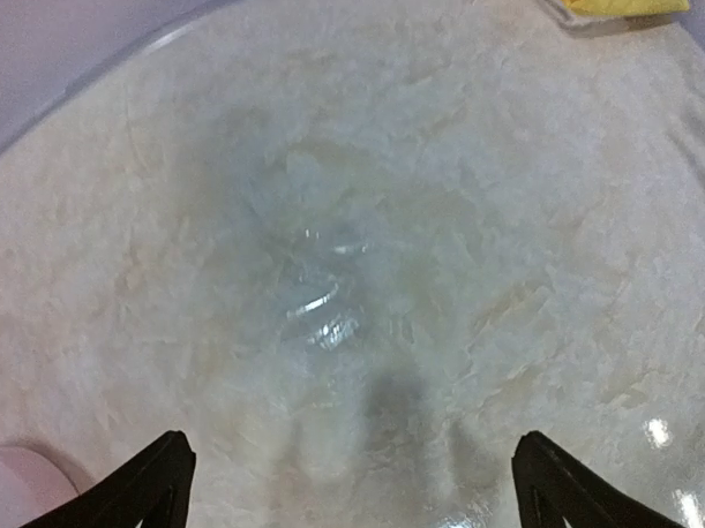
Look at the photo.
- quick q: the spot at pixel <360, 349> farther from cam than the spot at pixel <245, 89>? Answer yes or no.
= No.
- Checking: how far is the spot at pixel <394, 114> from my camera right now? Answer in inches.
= 11.6
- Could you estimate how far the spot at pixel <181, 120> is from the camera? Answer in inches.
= 11.6
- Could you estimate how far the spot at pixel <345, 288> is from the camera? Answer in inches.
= 10.2
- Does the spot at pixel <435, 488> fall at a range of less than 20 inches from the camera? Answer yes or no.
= Yes.
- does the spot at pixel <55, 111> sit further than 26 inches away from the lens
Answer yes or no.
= No.
